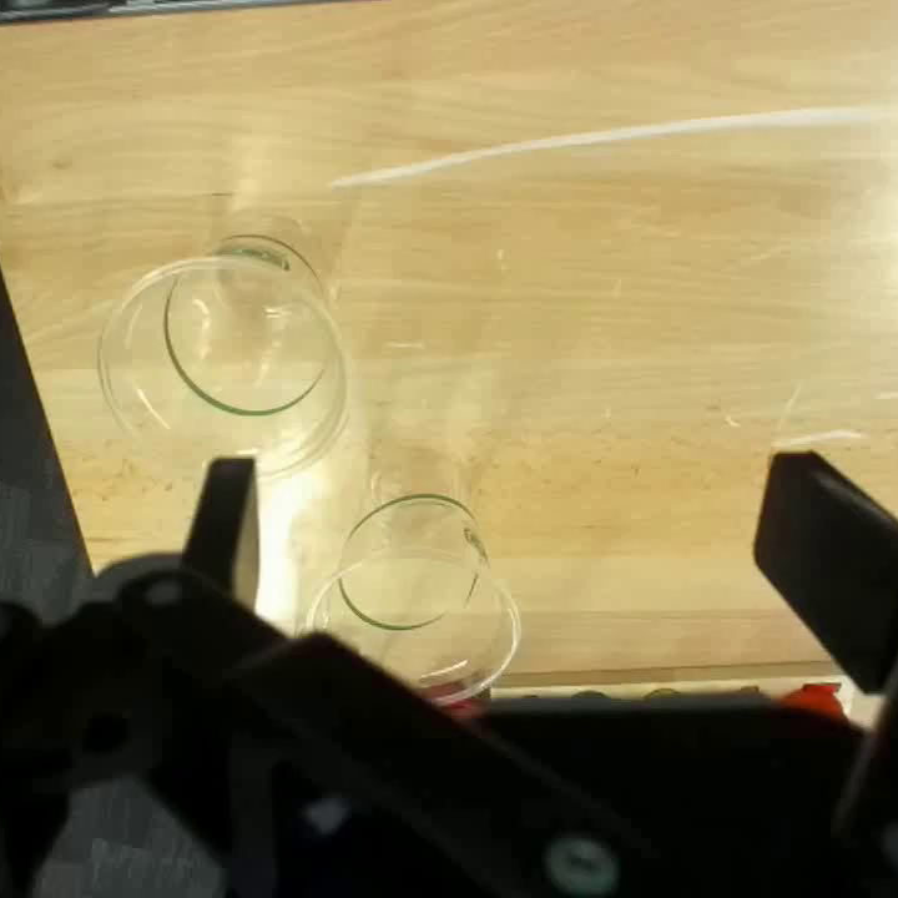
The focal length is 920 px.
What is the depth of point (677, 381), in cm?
42.3
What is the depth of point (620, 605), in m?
0.50
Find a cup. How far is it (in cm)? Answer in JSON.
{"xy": [413, 600], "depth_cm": 50.7}
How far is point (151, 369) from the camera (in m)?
0.45
